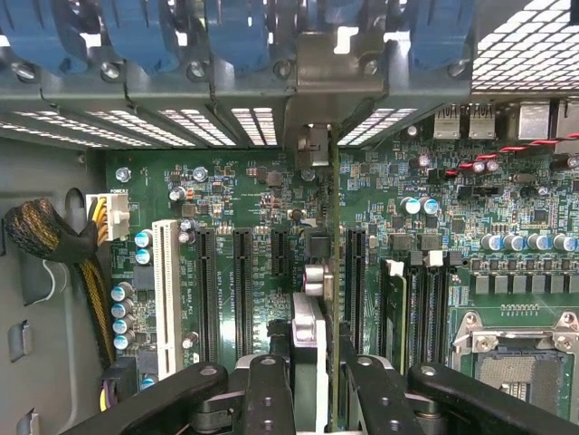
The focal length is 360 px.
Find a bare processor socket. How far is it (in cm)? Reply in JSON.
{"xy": [516, 362], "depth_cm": 20.2}
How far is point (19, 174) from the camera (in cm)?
14.0
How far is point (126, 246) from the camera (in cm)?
19.7
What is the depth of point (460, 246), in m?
0.20
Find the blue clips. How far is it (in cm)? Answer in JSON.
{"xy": [135, 32], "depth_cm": 7.0}
